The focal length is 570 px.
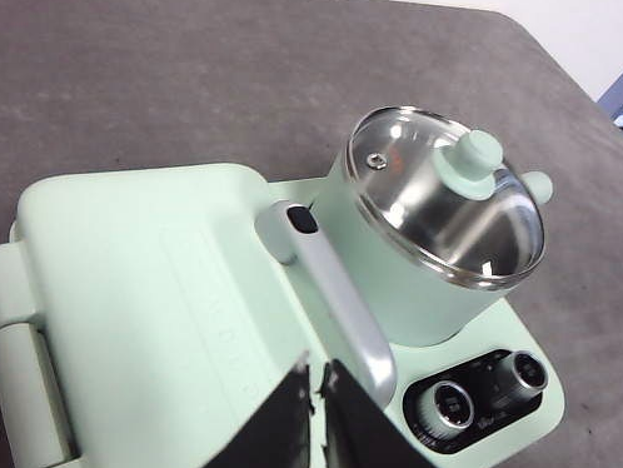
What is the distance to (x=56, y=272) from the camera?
30.9cm

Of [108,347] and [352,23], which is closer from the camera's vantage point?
[108,347]

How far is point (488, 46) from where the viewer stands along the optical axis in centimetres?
94.7

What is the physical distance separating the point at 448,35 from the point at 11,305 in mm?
801

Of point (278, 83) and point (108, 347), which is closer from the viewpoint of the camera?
point (108, 347)

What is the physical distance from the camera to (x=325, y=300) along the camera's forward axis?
0.323m

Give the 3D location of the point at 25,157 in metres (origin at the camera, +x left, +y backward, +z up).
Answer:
(0.224, -0.452, 0.060)

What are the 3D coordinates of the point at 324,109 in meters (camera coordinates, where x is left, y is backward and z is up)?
(-0.015, -0.653, 0.143)

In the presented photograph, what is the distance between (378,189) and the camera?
360mm

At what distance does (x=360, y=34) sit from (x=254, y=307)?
0.571m

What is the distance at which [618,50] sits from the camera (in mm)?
1389

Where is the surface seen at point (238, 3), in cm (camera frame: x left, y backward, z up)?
(9.1, -72.0, 28.9)

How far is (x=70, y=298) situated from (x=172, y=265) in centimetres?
5.9

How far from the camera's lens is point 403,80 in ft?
2.510

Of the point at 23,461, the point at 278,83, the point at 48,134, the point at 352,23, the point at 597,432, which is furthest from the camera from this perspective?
the point at 352,23

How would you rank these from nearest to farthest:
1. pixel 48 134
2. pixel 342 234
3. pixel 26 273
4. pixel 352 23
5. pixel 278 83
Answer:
1. pixel 26 273
2. pixel 342 234
3. pixel 48 134
4. pixel 278 83
5. pixel 352 23

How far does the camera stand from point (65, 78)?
52.3 cm

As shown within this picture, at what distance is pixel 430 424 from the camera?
363mm

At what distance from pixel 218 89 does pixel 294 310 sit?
331mm

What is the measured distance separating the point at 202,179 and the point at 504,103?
60.0 centimetres

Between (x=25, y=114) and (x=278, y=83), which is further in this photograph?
(x=278, y=83)

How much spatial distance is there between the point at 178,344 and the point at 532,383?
0.259m

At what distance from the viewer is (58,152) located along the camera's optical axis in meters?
0.467
